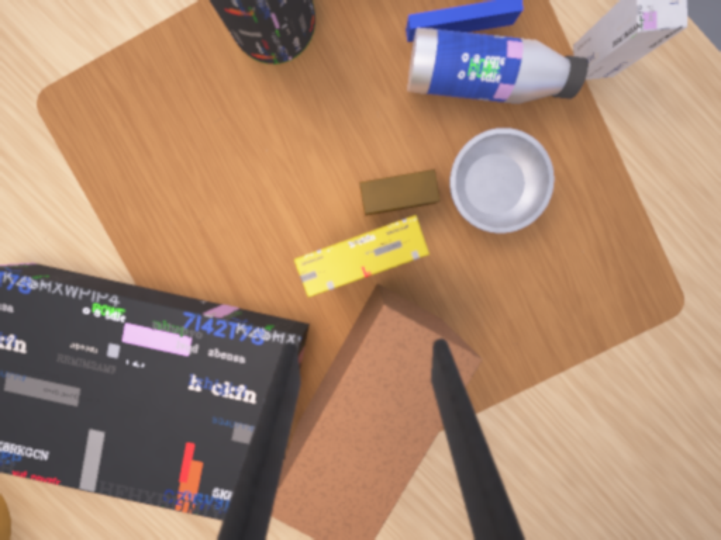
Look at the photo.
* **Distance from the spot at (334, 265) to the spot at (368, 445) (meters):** 0.112
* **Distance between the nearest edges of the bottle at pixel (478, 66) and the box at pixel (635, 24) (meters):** 0.009
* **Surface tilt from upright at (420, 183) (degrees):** 90
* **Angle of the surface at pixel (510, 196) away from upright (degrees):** 90
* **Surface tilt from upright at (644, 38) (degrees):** 0
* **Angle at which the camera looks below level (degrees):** 86
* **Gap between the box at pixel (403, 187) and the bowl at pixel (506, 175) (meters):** 0.010
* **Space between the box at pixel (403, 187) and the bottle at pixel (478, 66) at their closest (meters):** 0.060
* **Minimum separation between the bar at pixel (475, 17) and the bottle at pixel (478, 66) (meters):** 0.005
